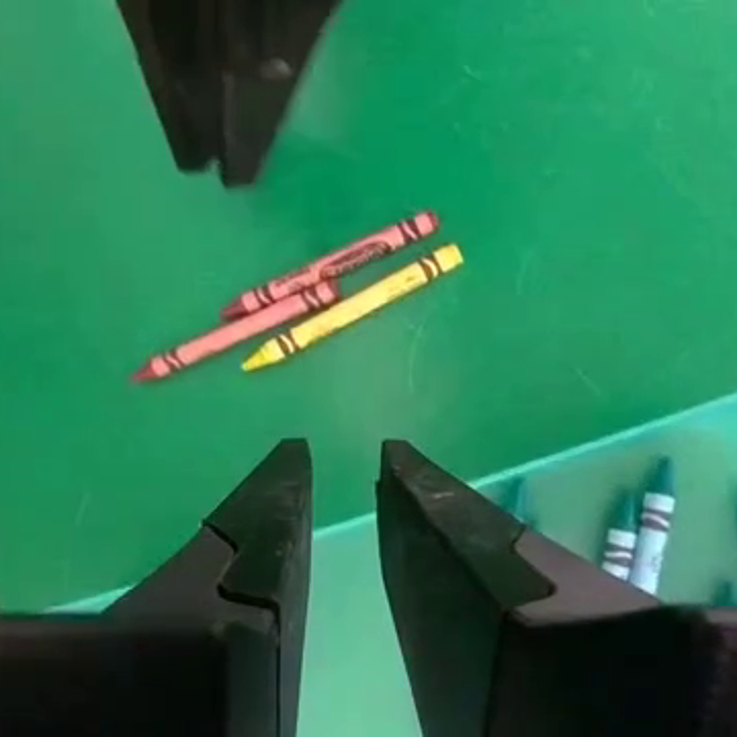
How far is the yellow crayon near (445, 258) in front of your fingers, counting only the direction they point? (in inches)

5.8 inches ahead.

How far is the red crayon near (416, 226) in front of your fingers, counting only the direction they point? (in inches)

6.1 inches ahead.

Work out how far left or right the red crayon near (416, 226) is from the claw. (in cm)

It comes to 3.5 centimeters to the right.

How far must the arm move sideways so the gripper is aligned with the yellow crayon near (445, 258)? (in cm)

From here, 4.5 centimeters to the right.

